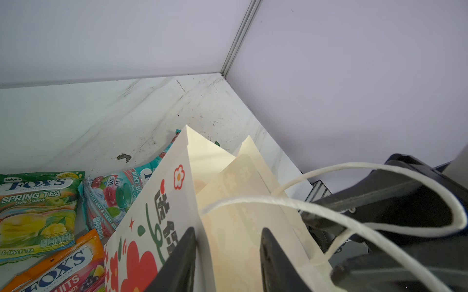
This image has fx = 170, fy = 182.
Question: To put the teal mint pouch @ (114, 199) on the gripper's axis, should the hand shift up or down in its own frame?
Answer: In the gripper frame, pointing straight at the teal mint pouch @ (114, 199) requires the gripper to move down.

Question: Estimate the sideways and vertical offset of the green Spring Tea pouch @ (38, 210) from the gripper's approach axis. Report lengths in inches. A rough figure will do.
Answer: To line the gripper up with the green Spring Tea pouch @ (38, 210) in its own frame, it should move 13in to the left and 6in down.

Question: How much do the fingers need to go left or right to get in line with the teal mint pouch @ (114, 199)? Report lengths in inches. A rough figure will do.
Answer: Roughly 9in to the left for the teal mint pouch @ (114, 199).

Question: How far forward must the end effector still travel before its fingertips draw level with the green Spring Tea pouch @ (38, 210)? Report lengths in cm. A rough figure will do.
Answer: About 15cm.

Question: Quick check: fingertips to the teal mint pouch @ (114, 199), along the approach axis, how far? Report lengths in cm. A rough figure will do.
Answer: 20cm from the fingertips.

